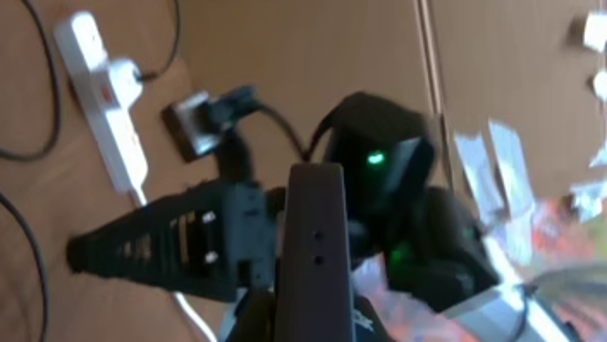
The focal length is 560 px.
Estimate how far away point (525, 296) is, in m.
0.45
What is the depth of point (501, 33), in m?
0.97
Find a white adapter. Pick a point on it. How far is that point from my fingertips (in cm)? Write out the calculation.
Where the fingertips would meet: pixel (314, 319), depth: about 9.5 cm
White adapter: pixel (105, 83), depth: about 59.1 cm
Ahead = object depth - fingertip depth = 59.1 - 9.5 = 49.6 cm
Right of the fingertips: about -22.6 cm
Down from the fingertips: about -7.4 cm
Straight-line distance = sqrt(ahead^2 + right^2 + down^2) = sqrt(49.6^2 + (-22.6)^2 + (-7.4)^2) = 55.0 cm
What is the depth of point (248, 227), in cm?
31.9
